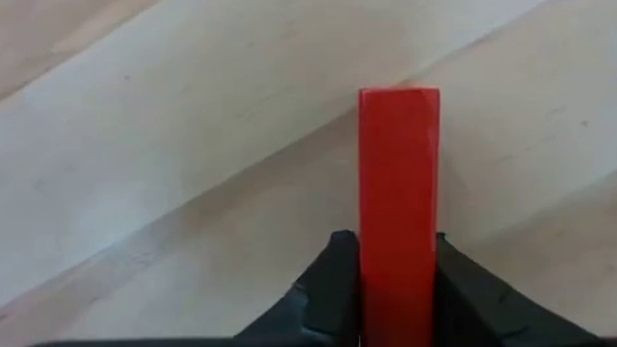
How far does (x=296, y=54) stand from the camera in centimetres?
10.2

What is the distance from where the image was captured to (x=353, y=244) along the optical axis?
3.79 inches

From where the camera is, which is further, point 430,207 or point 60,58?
point 60,58

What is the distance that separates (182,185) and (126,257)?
0.026 metres

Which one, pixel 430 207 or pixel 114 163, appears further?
pixel 114 163

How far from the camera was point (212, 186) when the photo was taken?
112mm

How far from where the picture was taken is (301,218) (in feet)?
0.365

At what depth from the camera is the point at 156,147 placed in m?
0.111

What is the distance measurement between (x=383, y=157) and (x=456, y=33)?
0.043m

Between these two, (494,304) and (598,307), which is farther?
(598,307)

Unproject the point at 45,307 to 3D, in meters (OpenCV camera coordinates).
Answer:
(-0.072, 0.037, 0.124)

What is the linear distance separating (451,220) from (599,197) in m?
0.039

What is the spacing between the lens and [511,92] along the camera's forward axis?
0.326ft

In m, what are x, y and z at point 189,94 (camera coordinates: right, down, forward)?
(-0.029, -0.019, 0.107)

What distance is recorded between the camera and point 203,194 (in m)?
0.112

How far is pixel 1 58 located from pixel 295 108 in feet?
0.234

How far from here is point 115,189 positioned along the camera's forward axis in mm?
114

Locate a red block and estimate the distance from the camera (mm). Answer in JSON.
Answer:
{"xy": [397, 161], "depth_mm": 77}
